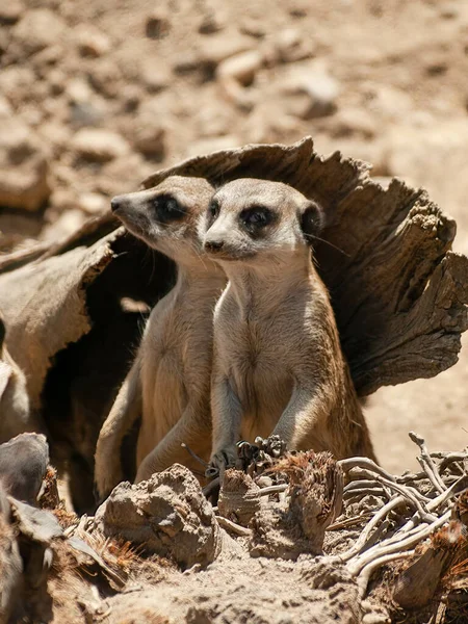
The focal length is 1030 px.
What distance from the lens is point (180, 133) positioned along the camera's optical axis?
10.5m

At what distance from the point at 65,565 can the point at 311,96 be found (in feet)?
26.9

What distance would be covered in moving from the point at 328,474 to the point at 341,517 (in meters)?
0.63

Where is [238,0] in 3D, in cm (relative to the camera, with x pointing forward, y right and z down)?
(1172, 5, -355)

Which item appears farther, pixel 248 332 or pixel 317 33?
pixel 317 33

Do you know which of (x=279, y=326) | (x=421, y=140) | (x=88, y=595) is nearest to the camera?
(x=88, y=595)

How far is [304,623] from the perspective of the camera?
2.84 m

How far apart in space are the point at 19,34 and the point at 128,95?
1.56m

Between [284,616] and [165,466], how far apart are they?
2732mm

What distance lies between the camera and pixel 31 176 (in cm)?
966

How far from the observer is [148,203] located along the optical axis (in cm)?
569

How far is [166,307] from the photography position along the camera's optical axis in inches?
231

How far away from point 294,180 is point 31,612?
11.8 ft

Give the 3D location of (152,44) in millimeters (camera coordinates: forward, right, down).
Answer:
(11352, -902, -2960)

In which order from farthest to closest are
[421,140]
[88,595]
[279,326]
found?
[421,140], [279,326], [88,595]

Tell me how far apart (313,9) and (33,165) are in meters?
3.95

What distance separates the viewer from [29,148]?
9.69 meters

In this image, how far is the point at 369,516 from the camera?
12.5 ft

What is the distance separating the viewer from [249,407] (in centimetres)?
529

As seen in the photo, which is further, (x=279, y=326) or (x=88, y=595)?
(x=279, y=326)

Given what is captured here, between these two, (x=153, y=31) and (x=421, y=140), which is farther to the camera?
(x=153, y=31)

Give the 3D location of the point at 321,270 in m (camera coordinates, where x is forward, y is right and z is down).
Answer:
(6.03, 0.52, -0.24)

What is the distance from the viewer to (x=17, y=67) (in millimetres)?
11156
